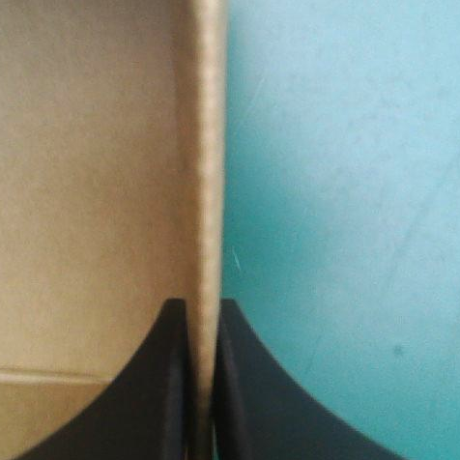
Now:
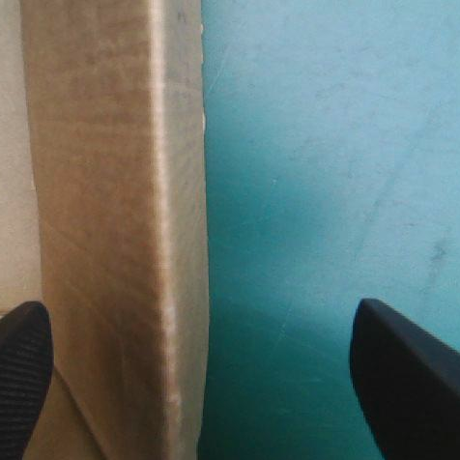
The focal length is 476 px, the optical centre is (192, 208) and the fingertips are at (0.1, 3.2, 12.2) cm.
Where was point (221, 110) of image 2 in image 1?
[254, 139]
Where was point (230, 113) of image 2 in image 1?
[263, 142]
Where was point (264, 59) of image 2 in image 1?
[297, 89]
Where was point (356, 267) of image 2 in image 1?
[386, 300]
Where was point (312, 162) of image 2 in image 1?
[343, 193]
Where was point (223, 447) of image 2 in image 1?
out of view
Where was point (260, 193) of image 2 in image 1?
[291, 223]
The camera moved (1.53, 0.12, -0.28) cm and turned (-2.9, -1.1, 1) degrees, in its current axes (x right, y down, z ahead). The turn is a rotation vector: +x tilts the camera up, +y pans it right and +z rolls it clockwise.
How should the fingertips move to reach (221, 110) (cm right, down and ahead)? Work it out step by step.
Same point in image 1: (254, 139)
Lens distortion: small
With the camera's turn undone = (254, 139) rotated by (2.9, 1.1, -1) degrees = (262, 113)
Shift in x = 262 − 221 = 41 px
Pixels from centre = 262 − 192 = 70 px
Depth = (focal length × move right − pixels from centre × move ahead) / shift = (476 × 1.53 − 70 × (-0.28)) / 41 = (728.28 − (-19.6)) / 41 = 747.88 / 41 = 18.2 cm
Right of the camera = (x − centre x) × depth / focal length = (221 − 192) × 18.2 / 476 = 1.1 cm
Down from the camera = (y − centre y) × depth / focal length = (110 − 208) × 18.2 / 476 = -3.7 cm
Offset = (right, down, depth) − fingertips = (1.1, -3.7, 18.2) − (0.1, 3.2, 12.2) = (1.0, -6.9, 6.0) cm
Between the fingers? no
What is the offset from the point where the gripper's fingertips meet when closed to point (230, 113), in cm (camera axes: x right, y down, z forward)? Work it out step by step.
Same point in image 1: (263, 142)
Lens distortion: small
With the camera's turn undone = (263, 142) rotated by (2.9, 1.1, -1) degrees = (272, 116)
Shift in x = 272 − 230 = 42 px
Pixels from centre = 272 − 192 = 80 px
Depth = (focal length × move right − pixels from centre × move ahead) / shift = (476 × 1.53 − 80 × (-0.28)) / 42 = (728.28 − (-22.4)) / 42 = 750.68 / 42 = 17.9 cm
Right of the camera = (x − centre x) × depth / focal length = (230 − 192) × 17.9 / 476 = 1.4 cm
Down from the camera = (y − centre y) × depth / focal length = (113 − 208) × 17.9 / 476 = -3.6 cm
Offset = (right, down, depth) − fingertips = (1.4, -3.6, 17.9) − (0.1, 3.2, 12.2) = (1.3, -6.8, 5.7) cm
Between the fingers? no
